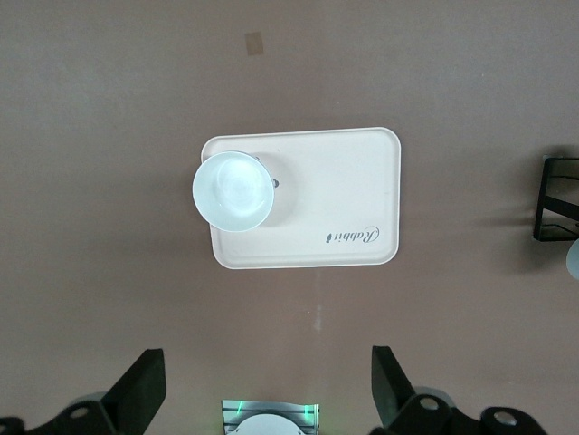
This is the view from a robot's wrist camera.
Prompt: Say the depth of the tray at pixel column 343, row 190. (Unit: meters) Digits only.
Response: 0.557

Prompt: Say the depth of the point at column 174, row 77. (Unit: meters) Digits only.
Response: 0.525

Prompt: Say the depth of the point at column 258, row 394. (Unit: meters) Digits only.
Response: 0.681

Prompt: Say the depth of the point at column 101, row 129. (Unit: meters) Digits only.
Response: 0.553

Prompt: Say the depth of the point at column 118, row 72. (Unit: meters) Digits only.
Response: 0.527

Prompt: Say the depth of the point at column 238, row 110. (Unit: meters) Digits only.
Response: 0.533

